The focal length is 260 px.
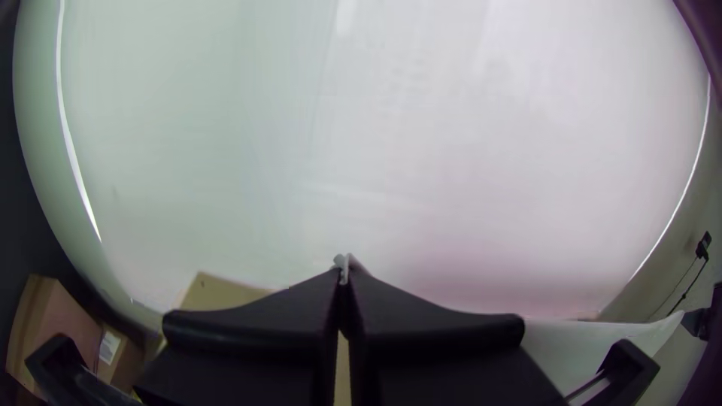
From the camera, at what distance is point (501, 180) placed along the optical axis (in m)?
0.34

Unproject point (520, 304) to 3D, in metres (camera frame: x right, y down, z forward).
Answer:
(0.440, 0.248, 0.508)

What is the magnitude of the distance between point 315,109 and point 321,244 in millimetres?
226

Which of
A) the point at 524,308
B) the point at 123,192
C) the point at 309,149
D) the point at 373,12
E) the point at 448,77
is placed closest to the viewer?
the point at 373,12

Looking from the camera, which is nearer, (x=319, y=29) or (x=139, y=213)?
(x=319, y=29)

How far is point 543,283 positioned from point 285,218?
1.951 feet

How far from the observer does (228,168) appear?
1.191 ft

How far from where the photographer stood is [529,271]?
44.4cm

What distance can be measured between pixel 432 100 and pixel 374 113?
73mm

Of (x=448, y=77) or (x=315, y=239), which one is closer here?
(x=448, y=77)

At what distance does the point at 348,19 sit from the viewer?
0.24 metres

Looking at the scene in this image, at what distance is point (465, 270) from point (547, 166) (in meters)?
0.24

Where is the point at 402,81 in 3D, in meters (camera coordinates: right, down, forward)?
(0.069, -0.147, 0.276)

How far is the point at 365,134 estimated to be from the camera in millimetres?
320

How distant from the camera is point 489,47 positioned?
0.772ft

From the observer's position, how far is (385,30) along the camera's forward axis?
24.1 cm

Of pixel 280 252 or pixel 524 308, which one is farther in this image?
pixel 524 308

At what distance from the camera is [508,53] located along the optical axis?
0.765 ft

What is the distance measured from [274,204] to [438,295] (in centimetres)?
37.0

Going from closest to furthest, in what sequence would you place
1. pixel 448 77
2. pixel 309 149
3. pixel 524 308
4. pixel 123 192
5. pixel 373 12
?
pixel 373 12, pixel 448 77, pixel 309 149, pixel 123 192, pixel 524 308

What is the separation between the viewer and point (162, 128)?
0.32 meters

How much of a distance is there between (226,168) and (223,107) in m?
0.10

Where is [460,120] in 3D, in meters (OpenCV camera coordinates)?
(0.148, -0.109, 0.296)
